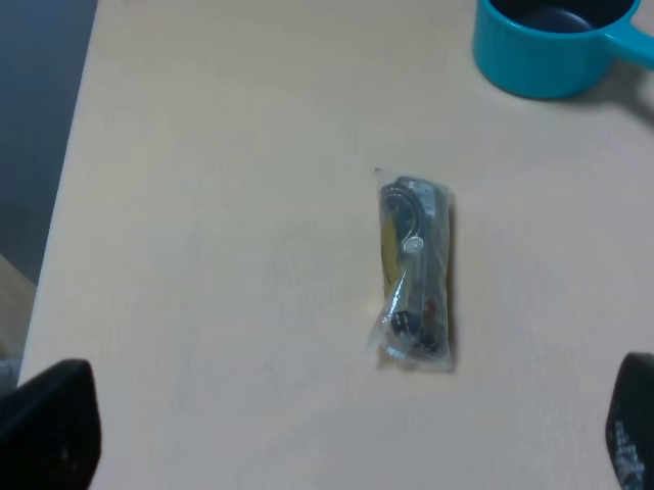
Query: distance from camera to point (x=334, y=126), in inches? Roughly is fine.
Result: 20 inches.
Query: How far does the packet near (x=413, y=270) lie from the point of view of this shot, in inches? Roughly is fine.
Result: 15 inches.
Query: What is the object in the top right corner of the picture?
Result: A blue cup or pot with a handle
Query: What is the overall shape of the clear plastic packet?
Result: A narrow rectangle
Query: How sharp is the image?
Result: Slightly soft and grainy
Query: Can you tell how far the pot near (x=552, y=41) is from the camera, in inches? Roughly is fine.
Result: 18 inches.
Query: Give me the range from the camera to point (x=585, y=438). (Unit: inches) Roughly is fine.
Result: 13 inches.
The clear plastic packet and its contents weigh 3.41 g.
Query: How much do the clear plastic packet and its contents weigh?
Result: The packet and its contents weigh 3.41 g.
